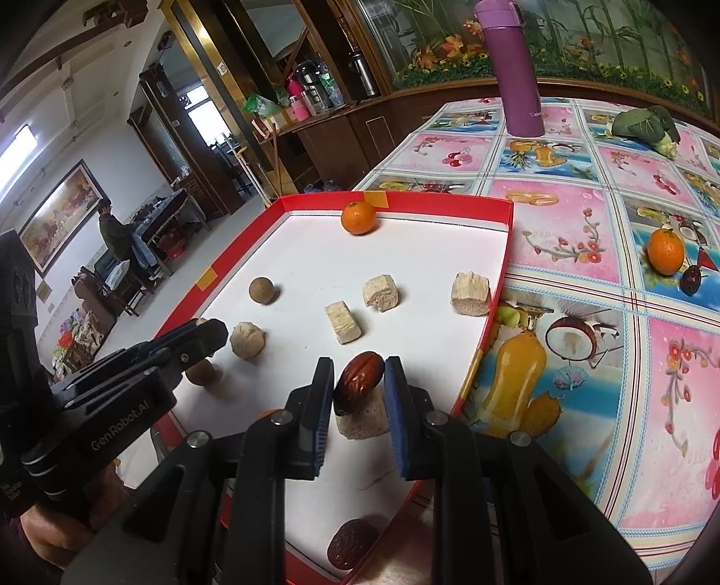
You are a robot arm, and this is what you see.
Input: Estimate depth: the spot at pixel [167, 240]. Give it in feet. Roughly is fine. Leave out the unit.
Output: 11
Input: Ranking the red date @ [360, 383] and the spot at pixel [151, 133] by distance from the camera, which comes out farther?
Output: spot at pixel [151, 133]
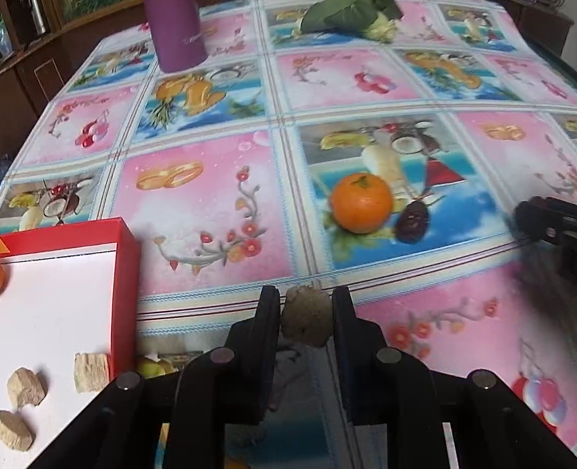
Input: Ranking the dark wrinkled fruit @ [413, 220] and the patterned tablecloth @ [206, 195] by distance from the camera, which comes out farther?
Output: patterned tablecloth
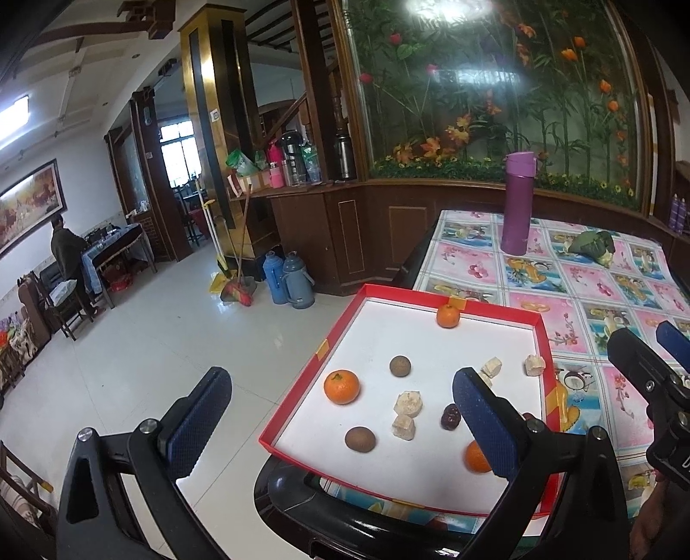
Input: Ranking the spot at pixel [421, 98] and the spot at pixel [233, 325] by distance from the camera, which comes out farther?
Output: spot at pixel [233, 325]
